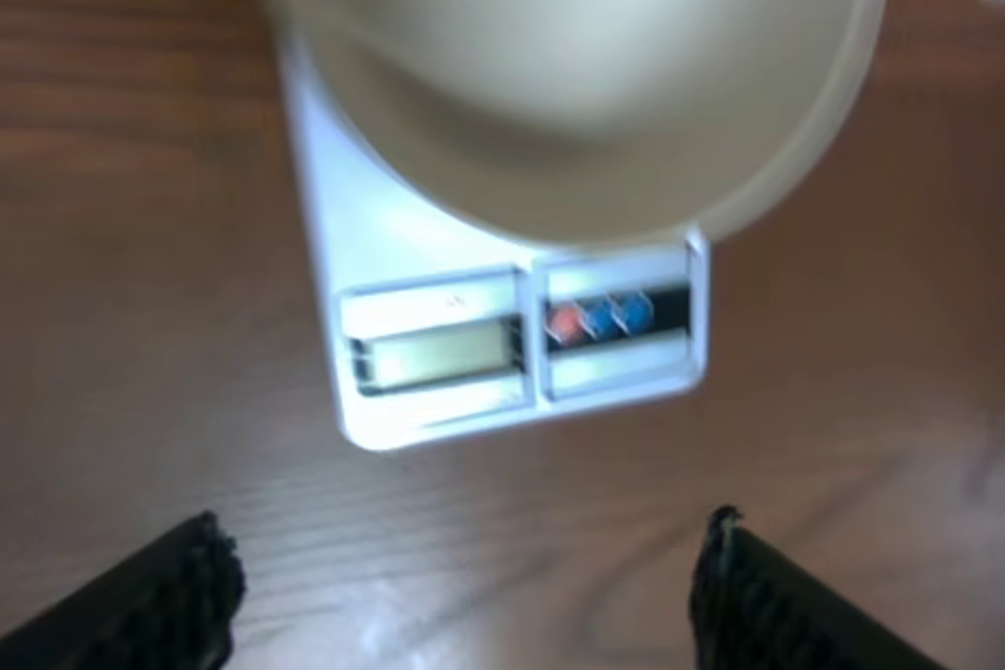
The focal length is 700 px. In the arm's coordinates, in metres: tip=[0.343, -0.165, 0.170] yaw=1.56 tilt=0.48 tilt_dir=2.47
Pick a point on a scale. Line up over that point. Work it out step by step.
Scale: pixel (492, 330)
Spot straight below the gripper: (332, 376)
Error right in the image ≈ 0.059 m
Error up in the image ≈ 0.015 m
Image right, in the arm's axes = (cos(yaw), sin(yaw)) = (cos(1.56), sin(1.56)) = (0.011, 1.000)
Image up, in the arm's axes = (-sin(yaw), cos(yaw)) = (-1.000, 0.011)
Move = error right · image right + error up · image up = 0.059 · (0.011, 1.000) + 0.015 · (-1.000, 0.011) = (-0.014, 0.059) m
Target = tip + move = (0.343, -0.165) + (-0.014, 0.059) = (0.329, -0.106) m
Distance to move = √((-0.014)² + 0.059²) = 0.061 m
Lined up to begin with (within 0.02 m)? 0.061 ≥ 0.02, so no
